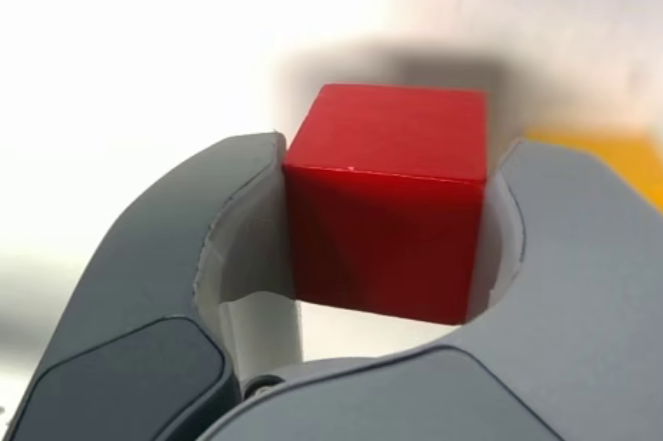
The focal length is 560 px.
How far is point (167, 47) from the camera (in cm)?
20.9
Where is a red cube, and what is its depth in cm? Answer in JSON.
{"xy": [377, 226], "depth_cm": 11.2}
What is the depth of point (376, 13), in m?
0.185
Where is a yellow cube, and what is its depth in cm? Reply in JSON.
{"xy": [637, 160], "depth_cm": 19.2}
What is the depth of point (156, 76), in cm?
21.7
